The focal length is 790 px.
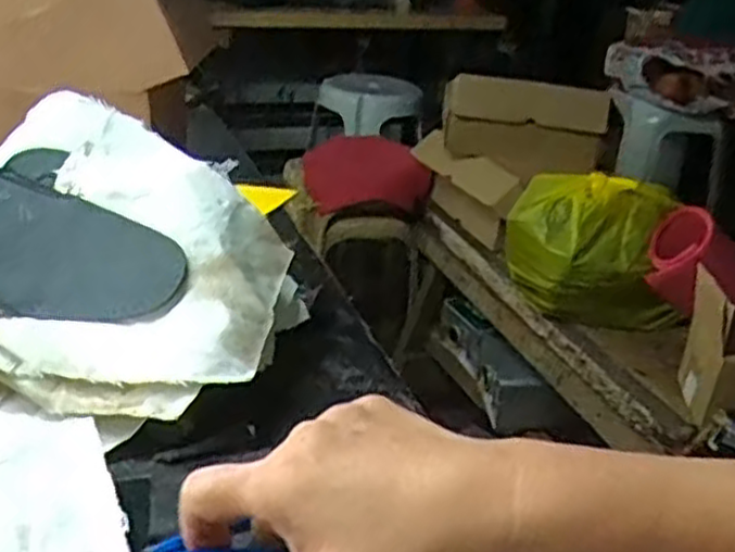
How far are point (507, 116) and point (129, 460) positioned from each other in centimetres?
105.0

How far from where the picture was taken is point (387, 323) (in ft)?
6.507

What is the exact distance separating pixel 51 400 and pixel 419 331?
1249 millimetres

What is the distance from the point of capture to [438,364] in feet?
5.400

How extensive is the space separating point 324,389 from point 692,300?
68.9 centimetres

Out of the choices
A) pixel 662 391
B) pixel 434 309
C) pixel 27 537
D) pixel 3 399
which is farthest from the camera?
pixel 434 309

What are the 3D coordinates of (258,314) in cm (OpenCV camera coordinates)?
(-6.8, 2.4, 49.3)

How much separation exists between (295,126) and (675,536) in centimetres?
227.8

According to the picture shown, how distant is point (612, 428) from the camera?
106.1 centimetres

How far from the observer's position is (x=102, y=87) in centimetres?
79.2

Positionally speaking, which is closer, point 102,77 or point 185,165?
point 185,165

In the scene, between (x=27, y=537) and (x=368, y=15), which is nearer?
(x=27, y=537)

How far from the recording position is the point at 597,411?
3.545ft

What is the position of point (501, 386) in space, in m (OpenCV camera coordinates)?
(0.227, 0.187, 1.342)

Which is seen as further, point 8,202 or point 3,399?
point 8,202

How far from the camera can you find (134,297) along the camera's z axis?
48.8cm

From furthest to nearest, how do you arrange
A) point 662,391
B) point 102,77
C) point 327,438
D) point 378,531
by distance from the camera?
point 662,391
point 102,77
point 327,438
point 378,531

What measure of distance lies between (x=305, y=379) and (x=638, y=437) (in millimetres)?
636

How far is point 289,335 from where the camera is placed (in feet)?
1.867

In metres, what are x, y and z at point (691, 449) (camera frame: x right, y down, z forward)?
(0.281, 0.151, 0.687)

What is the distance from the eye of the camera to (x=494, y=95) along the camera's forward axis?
1.330 meters

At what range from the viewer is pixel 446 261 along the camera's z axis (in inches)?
58.83

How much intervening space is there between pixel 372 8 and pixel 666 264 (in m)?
1.811
